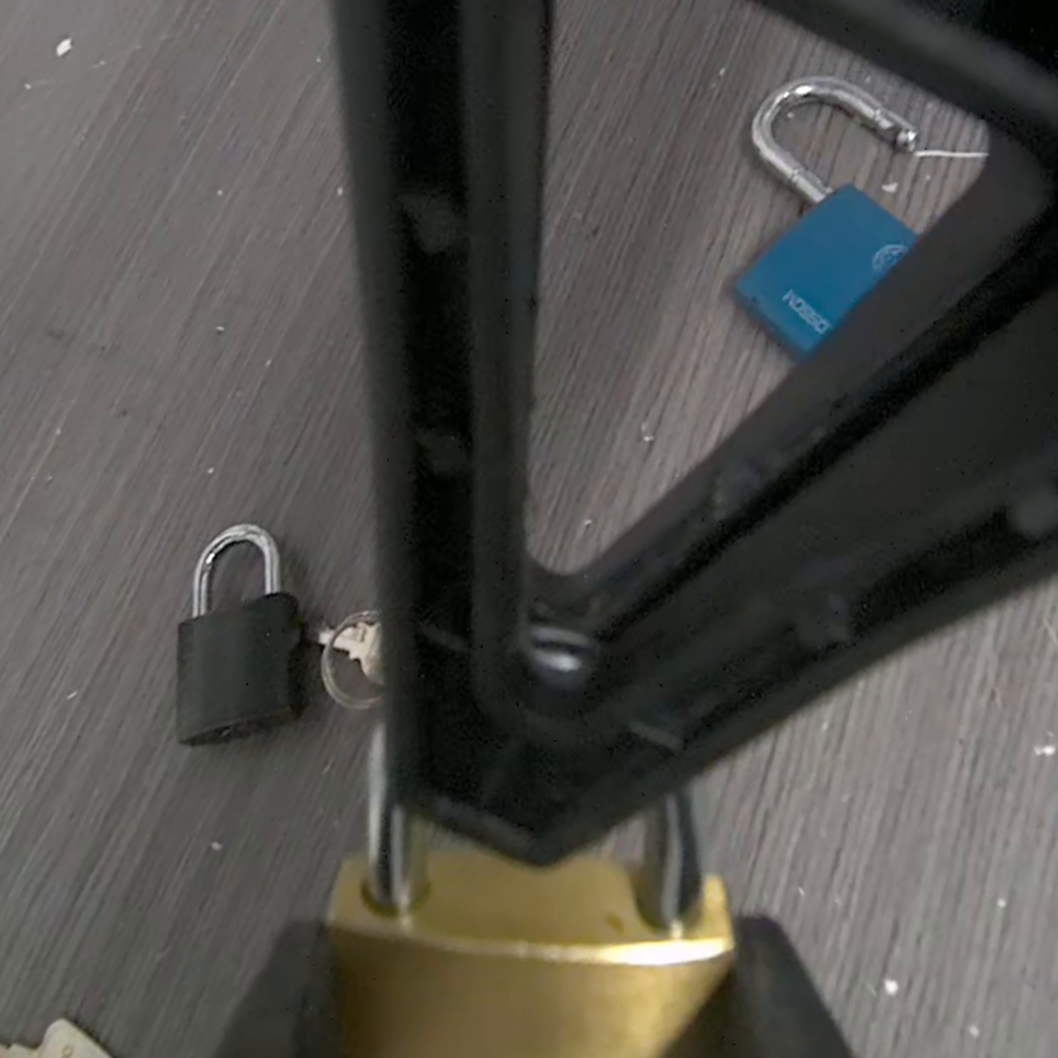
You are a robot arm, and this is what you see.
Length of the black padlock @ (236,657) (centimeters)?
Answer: 5.6cm.
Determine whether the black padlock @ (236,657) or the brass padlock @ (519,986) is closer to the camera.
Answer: The brass padlock.
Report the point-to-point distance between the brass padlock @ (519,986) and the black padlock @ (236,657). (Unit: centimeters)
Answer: 17.8cm.
